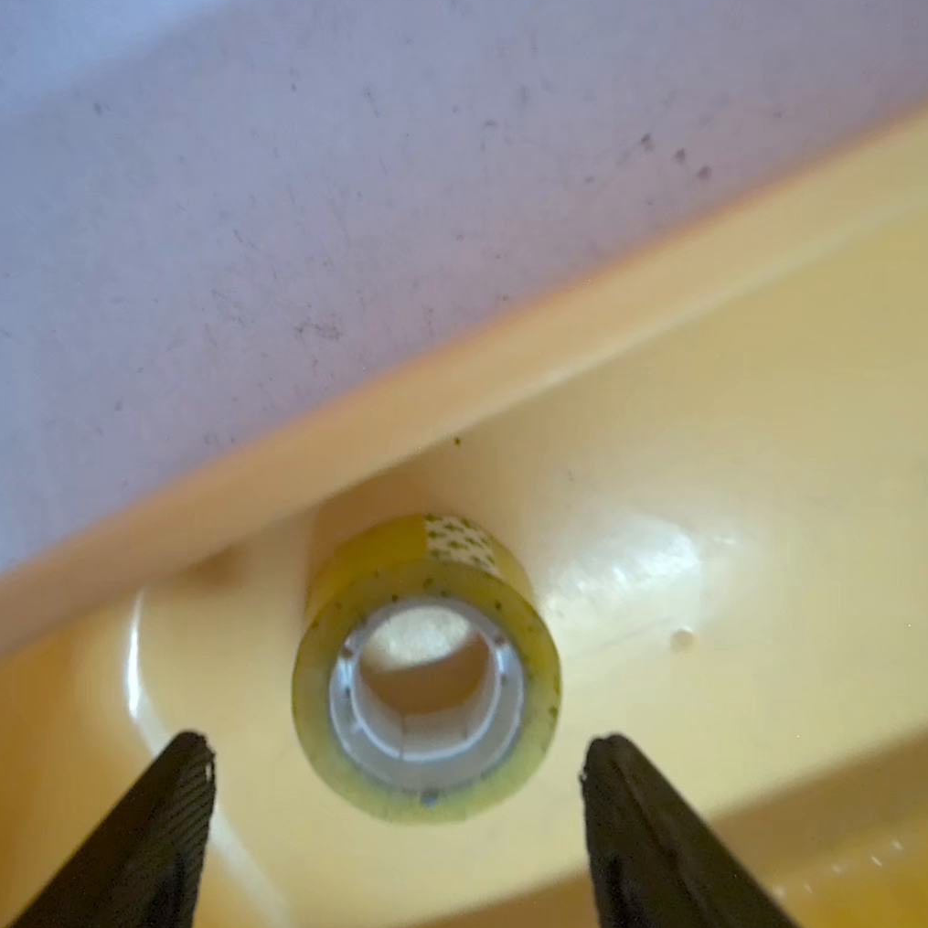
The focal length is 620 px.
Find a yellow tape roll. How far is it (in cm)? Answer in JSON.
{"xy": [432, 765], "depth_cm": 11.5}
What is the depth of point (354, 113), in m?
0.101
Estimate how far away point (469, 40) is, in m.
0.099
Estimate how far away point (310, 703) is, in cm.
10.9
